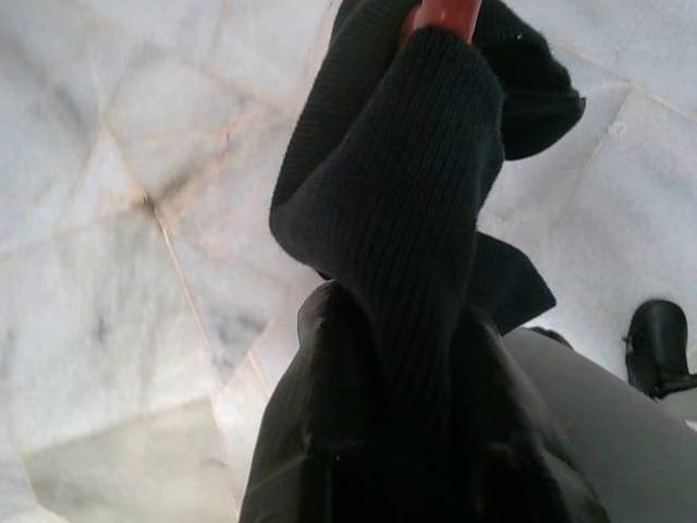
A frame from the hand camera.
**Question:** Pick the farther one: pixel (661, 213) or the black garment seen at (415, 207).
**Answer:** pixel (661, 213)

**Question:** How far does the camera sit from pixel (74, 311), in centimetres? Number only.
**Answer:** 72.2

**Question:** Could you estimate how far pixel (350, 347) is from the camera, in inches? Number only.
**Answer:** 2.5

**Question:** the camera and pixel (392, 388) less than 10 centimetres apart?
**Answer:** yep

